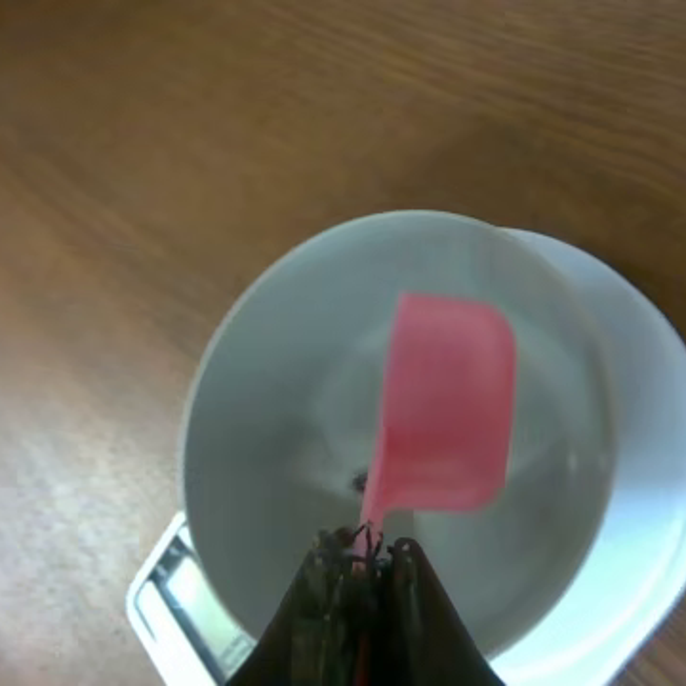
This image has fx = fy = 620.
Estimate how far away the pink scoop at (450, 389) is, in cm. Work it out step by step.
Real size ≈ 4.1 cm
Edges: (430, 508), (466, 300)
Apparent size = √((466 - 430)² + (508 - 300)²) = 211 px
Depth = focal length · real size / apparent size = 620 · 4.1 / 211 = 12.0 cm
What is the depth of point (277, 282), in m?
0.187
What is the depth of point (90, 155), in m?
0.402
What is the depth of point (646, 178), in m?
0.235
